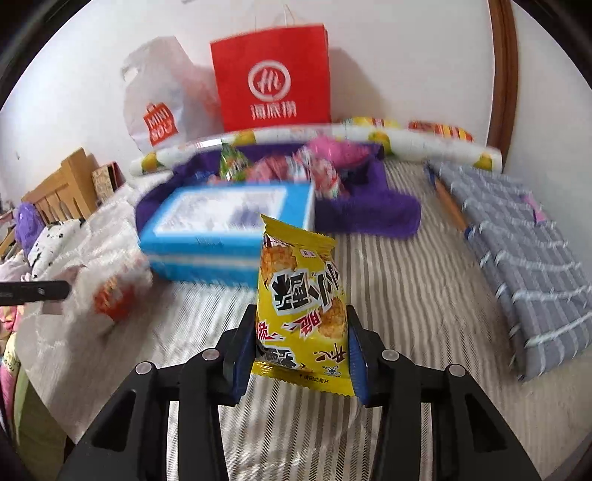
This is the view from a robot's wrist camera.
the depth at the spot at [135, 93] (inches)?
13.6 in.
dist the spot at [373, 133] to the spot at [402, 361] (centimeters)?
39.8 cm.
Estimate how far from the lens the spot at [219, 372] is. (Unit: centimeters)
6.9 cm.
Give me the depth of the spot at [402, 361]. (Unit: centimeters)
6.7 cm.
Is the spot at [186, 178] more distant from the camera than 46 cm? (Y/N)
N.
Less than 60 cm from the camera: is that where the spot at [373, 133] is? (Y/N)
Y.
